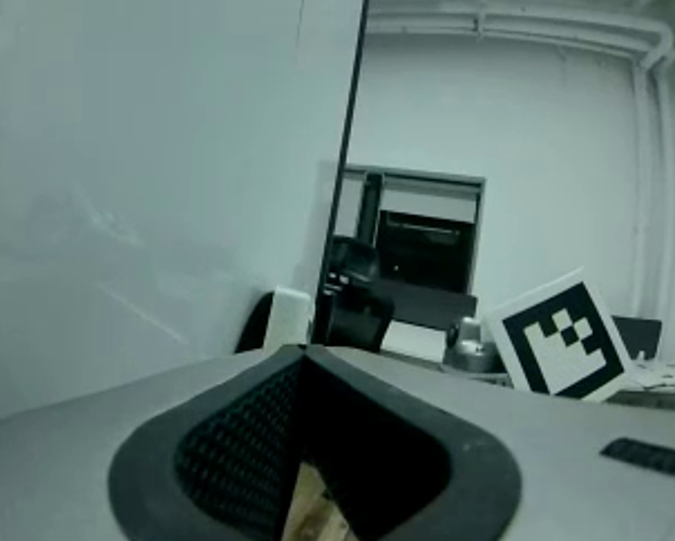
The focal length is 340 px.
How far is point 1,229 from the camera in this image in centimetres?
5.7

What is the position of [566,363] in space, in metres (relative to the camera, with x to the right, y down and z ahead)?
(0.110, 0.050, 0.155)

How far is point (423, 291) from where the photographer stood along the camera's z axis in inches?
86.24

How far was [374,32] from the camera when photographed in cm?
208.3

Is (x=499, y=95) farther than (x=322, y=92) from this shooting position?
Yes

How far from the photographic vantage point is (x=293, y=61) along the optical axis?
0.190m

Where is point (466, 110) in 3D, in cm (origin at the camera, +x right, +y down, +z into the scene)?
(96.9, -111.4, 220.9)

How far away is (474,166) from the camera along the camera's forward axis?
7.346 ft

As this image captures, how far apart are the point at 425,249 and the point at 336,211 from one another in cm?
219.8

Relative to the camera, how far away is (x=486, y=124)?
218.4 centimetres

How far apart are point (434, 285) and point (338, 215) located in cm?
88.6

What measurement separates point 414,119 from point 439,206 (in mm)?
674

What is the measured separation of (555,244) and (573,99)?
3.485 feet

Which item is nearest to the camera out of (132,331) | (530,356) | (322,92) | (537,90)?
(132,331)

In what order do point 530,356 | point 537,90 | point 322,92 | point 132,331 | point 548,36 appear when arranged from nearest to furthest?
point 132,331, point 530,356, point 322,92, point 548,36, point 537,90

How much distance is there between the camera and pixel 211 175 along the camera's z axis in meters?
0.137

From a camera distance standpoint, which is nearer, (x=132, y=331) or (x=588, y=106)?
(x=132, y=331)

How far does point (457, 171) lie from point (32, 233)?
8.165 feet

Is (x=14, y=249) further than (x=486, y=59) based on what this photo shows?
No

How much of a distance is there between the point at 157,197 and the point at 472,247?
245.5 cm

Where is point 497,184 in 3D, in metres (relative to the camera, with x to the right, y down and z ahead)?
(1.120, -0.550, 2.208)

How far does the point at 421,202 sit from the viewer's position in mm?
2472

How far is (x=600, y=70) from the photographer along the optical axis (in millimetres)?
1921
